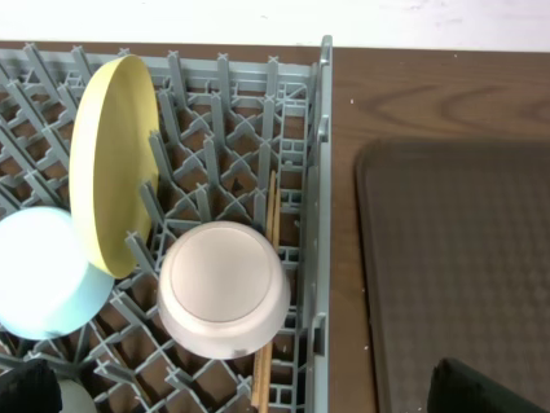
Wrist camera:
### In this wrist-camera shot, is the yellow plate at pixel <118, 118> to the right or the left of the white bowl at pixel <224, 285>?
Left

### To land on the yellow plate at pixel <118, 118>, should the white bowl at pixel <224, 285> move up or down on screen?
Up

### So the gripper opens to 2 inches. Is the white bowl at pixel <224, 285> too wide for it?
Yes

